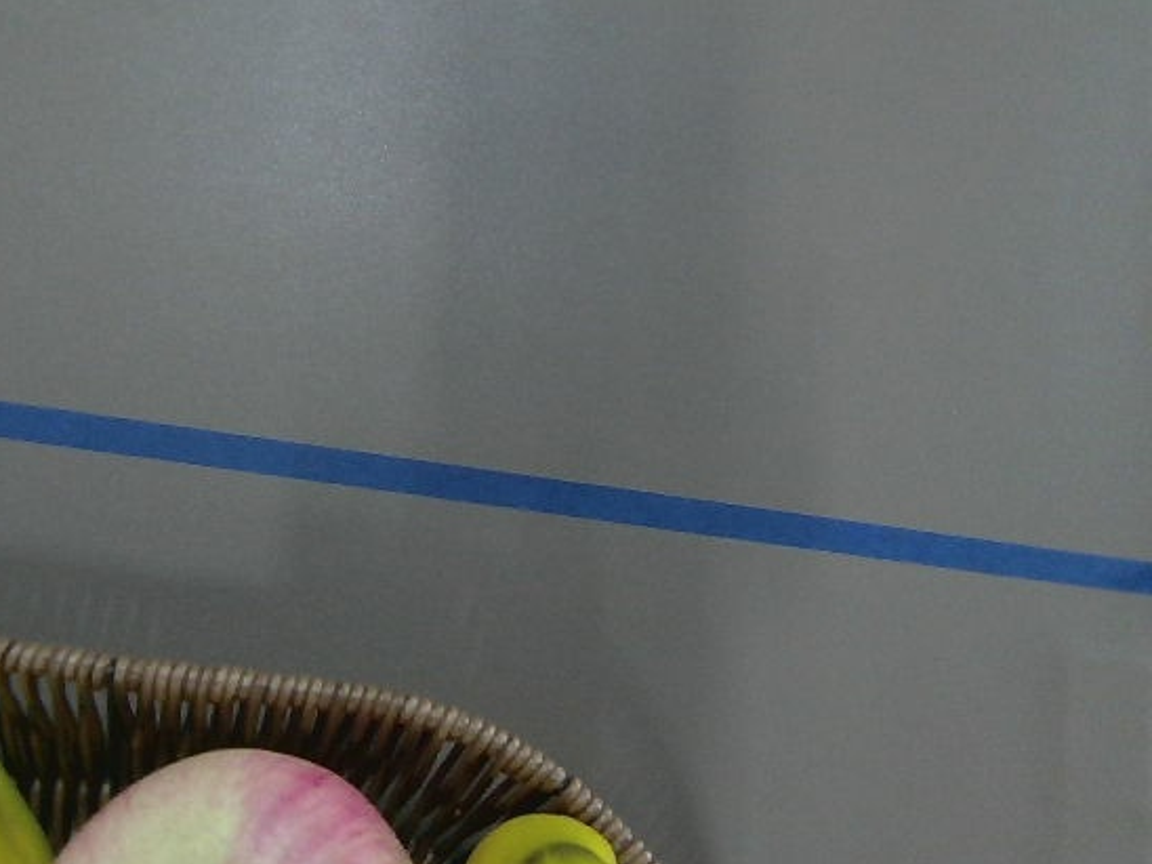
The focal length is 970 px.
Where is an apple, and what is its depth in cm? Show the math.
Location: (230, 841)
Edge pixels: (68, 841), (398, 841)
Apparent span = 398 - 68 = 330 px
True span ≈ 6.6 cm
Distance from the camera = focal length * true span / apparent span = 970 * 6.6 / 330 = 19.4 cm
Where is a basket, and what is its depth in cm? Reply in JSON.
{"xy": [80, 724], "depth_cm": 23.1}
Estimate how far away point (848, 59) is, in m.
0.317
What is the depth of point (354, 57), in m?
0.297
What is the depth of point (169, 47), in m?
0.291
